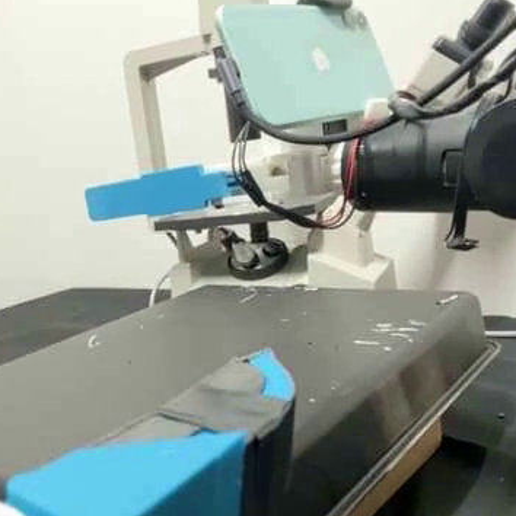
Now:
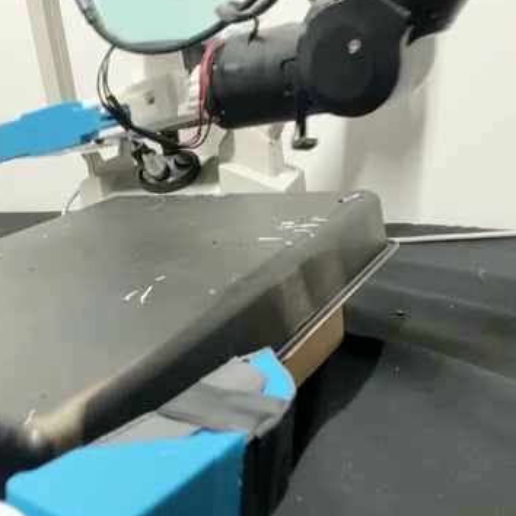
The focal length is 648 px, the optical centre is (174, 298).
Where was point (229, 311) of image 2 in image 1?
[329, 421]
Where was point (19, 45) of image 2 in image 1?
[116, 136]
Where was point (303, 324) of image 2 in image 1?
[403, 433]
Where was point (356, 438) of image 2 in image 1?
out of view
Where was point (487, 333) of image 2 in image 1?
out of view
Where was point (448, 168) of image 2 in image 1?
out of view
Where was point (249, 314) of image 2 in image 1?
[349, 424]
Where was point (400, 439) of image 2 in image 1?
out of view
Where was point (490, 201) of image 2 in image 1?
out of view
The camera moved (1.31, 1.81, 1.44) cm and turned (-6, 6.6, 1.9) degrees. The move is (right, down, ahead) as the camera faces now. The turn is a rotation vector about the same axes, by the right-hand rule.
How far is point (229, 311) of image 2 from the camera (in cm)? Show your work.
Match in image 1: (329, 421)
Lens distortion: small
Corrected for the turn = (329, 421) rotated by (6, -6.6, -1.9) degrees = (253, 346)
Parallax in y = 346 − 311 = 35 px
Pixels from centre = 346 − 298 = 48 px
Depth = (focal length × move down − pixels from centre × move ahead) / parallax = (648 × 1.81 − 48 × 1.44) / 35 = (1172.88 − 69.12) / 35 = 1103.76 / 35 = 31.5 cm
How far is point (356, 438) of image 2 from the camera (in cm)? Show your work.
Match in image 1: out of view, so can't triangulate
Depth by eye ≈ 38.5 cm
